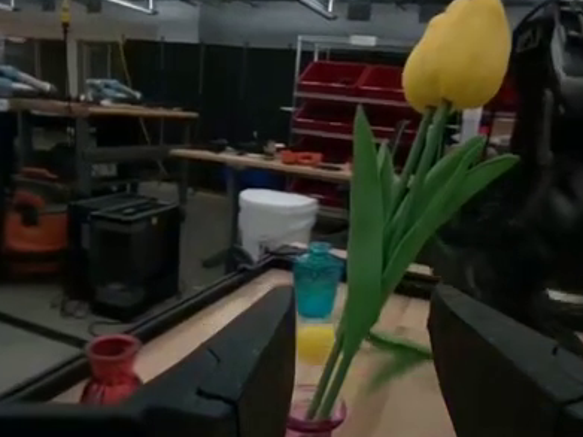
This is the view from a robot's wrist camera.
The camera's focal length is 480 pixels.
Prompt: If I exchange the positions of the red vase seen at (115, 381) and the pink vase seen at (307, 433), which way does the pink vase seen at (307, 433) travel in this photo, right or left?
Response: Left

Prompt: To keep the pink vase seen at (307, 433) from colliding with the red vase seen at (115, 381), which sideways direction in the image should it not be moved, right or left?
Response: Left

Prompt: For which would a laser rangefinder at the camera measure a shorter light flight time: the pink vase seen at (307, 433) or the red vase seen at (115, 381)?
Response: The pink vase

